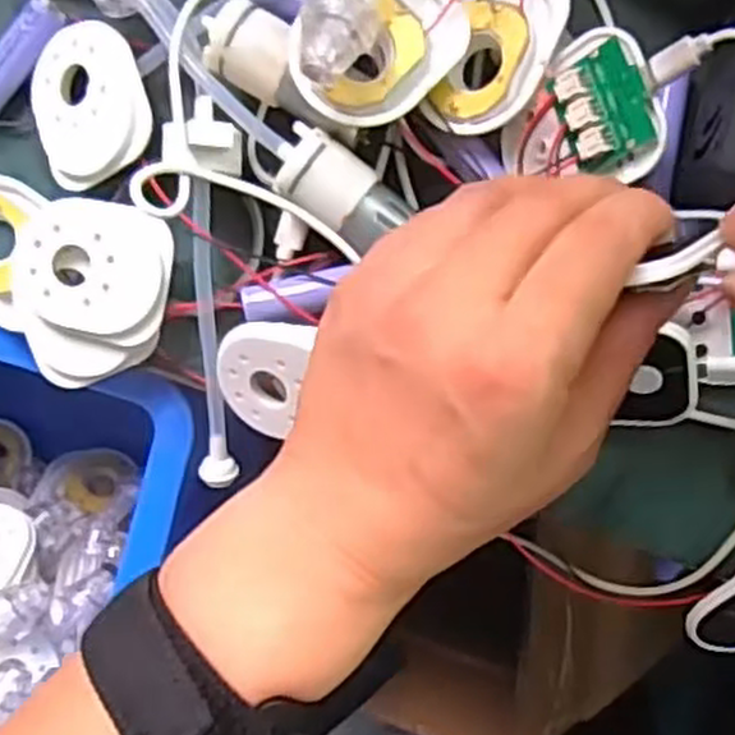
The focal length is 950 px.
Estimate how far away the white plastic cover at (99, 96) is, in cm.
34.9
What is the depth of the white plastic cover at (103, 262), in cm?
34.8
